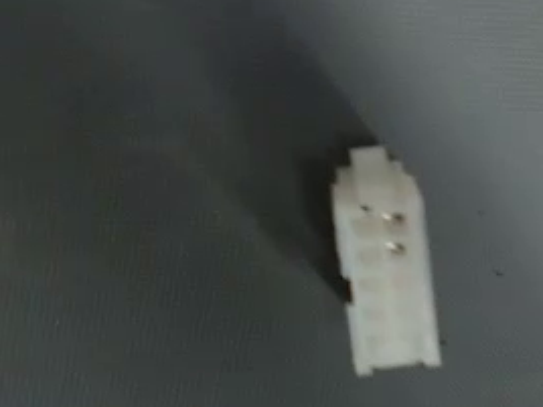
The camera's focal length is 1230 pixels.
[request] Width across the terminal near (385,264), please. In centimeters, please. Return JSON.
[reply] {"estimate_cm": 1.2}
